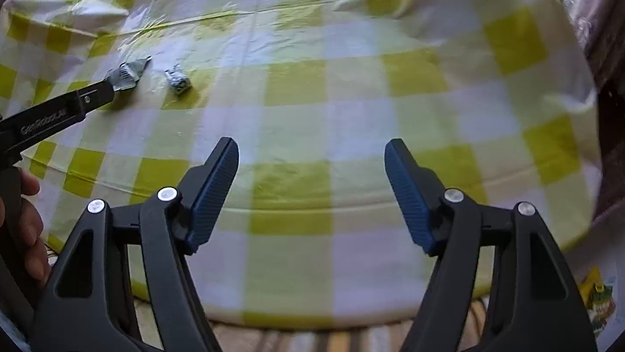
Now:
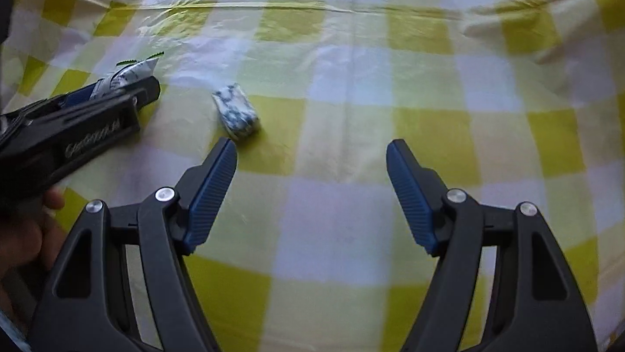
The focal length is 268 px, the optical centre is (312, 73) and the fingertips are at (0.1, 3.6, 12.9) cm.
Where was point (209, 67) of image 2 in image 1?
[166, 61]
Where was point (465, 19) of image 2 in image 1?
[337, 0]
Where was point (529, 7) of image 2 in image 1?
out of view
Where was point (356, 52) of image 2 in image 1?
[253, 37]
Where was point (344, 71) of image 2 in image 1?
[242, 50]
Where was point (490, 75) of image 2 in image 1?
[353, 35]
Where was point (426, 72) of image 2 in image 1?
[299, 41]
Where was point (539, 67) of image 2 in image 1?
[398, 21]
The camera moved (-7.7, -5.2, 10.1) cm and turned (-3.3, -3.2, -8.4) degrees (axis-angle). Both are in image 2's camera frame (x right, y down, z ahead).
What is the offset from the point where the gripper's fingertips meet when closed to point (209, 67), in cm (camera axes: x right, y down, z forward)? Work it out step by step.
In image 1: (166, 61)
Lens distortion: too large to triangulate
Depth by eye ≈ 20.2 cm
Right of the camera ≈ -8.2 cm
Down from the camera ≈ -0.5 cm
Offset = (right, down, depth) − fingertips = (-8.2, -0.5, 20.2) − (0.1, 3.6, 12.9) = (-8.3, -4.1, 7.3) cm
Is that point where the fingertips would close? no
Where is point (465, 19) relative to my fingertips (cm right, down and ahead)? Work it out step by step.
In image 1: (337, 0)
Lens distortion: too large to triangulate
Depth by eye ≈ 21.6 cm
Right of the camera ≈ 14.2 cm
Down from the camera ≈ -5.0 cm
Offset = (right, down, depth) − fingertips = (14.2, -5.0, 21.6) − (0.1, 3.6, 12.9) = (14.1, -8.6, 8.7) cm
Is that point where the fingertips would close? no
